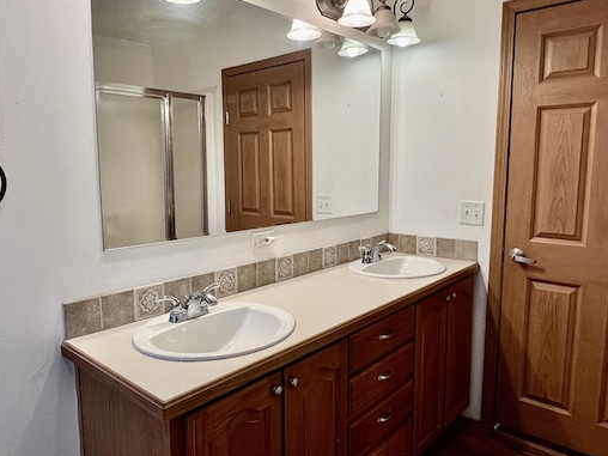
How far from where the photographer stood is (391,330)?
5.53ft

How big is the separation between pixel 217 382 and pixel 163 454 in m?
0.20

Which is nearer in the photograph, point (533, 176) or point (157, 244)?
point (157, 244)

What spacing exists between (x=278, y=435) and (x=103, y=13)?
1316mm

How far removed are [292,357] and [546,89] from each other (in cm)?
166

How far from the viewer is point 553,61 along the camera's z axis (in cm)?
199

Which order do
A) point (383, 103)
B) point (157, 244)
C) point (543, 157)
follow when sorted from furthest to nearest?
point (383, 103) → point (543, 157) → point (157, 244)

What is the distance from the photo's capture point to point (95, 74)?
1283 mm

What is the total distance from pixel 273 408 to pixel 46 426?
0.65m

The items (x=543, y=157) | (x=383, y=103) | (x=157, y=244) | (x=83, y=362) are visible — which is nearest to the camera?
(x=83, y=362)

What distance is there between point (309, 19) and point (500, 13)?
2.97 ft

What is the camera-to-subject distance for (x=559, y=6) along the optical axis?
195cm

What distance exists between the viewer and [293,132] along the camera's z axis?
6.52ft

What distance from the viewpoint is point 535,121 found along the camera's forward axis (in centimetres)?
205

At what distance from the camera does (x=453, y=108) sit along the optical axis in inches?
90.7

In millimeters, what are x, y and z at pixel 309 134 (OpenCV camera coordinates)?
(23, -433, 2069)

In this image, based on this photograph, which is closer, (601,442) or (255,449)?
(255,449)

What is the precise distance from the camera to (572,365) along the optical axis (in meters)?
2.09

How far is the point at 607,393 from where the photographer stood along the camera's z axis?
2.03 m

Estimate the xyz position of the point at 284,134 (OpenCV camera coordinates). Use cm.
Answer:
(-9, -41, 194)

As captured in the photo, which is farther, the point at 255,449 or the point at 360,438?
the point at 360,438

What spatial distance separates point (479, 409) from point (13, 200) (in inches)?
90.9

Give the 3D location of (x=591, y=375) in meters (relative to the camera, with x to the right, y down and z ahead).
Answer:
(1.26, 0.65, 2.04)
